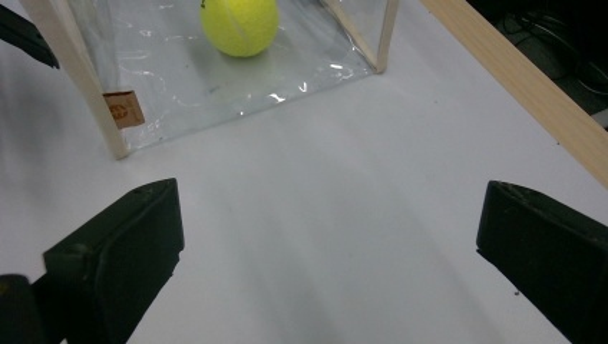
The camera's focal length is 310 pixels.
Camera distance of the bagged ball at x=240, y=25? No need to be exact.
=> Looks like 0.25m.
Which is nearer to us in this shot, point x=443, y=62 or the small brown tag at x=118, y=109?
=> Should be the small brown tag at x=118, y=109.
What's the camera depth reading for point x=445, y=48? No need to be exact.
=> Close to 0.34m.
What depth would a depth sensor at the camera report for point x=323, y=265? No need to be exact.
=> I'd estimate 0.21m.
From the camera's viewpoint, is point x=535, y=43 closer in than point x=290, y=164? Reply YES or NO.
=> NO.
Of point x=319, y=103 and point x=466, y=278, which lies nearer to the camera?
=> Point x=466, y=278.
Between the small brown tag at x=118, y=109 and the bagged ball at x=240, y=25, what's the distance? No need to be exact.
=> 0.11m
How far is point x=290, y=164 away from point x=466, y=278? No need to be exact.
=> Around 0.15m, point to point.
